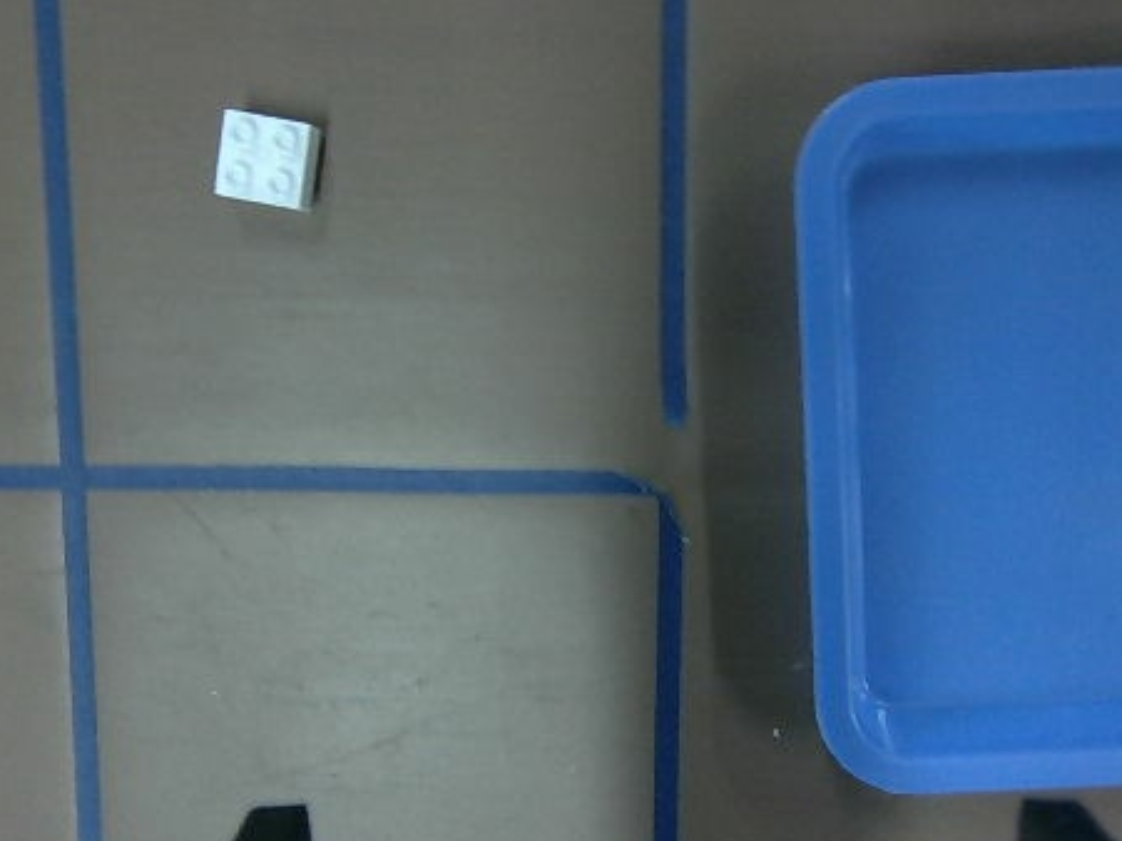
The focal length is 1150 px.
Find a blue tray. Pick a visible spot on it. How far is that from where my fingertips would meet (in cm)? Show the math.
Where the fingertips would meet: at (670, 813), depth ≈ 16.0 cm
Blue tray: at (1085, 284), depth ≈ 44.7 cm
Ahead = object depth - fingertip depth = 44.7 - 16.0 = 28.7 cm
Right of the fingertips ≈ 18.3 cm
Down from the fingertips ≈ -10.1 cm
Distance = √(ahead² + right² + down²) = √(28.7² + 18.3² + (-10.1)²) = 35.5 cm
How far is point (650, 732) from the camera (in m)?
0.475
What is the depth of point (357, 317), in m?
0.454
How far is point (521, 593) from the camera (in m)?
0.468
